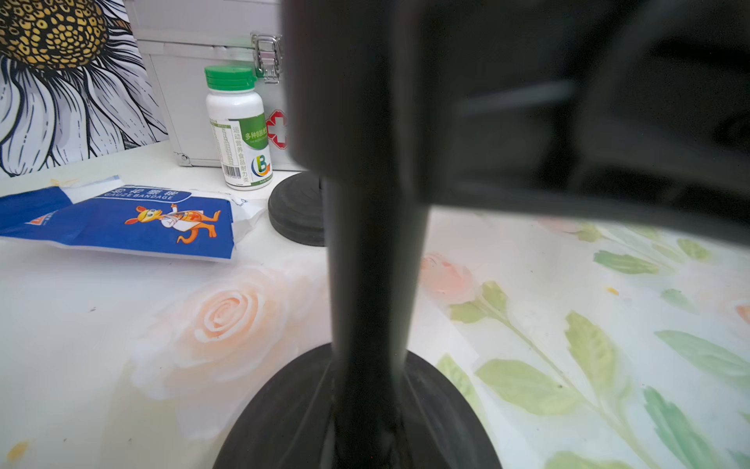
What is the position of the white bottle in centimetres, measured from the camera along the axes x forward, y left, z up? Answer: (24.3, 12.4, 10.8)
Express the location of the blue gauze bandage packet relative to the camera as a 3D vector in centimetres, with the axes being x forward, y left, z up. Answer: (18.1, 18.1, 0.7)
